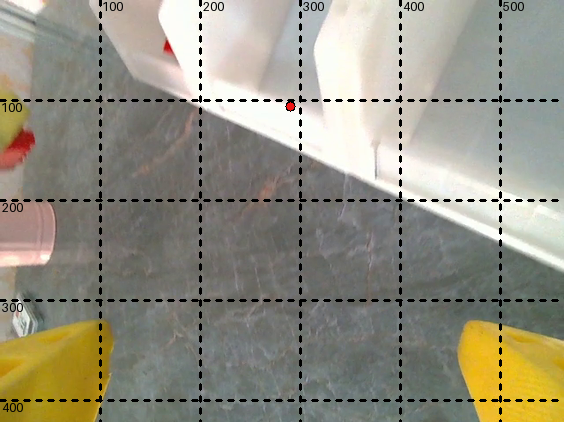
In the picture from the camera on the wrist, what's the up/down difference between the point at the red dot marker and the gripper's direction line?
4.2 cm up.

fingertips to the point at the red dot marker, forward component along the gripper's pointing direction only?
11.4 cm.

